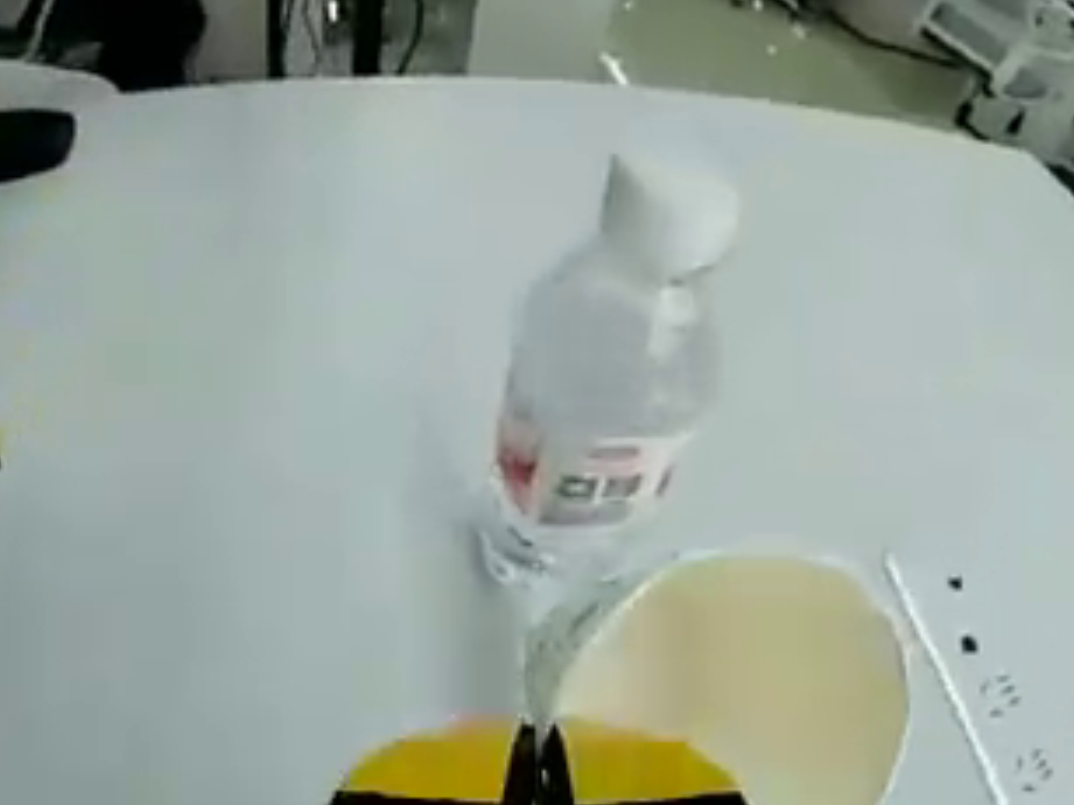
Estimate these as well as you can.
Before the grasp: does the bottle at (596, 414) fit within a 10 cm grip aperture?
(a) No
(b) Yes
(b)

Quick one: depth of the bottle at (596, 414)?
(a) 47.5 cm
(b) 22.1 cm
(b)

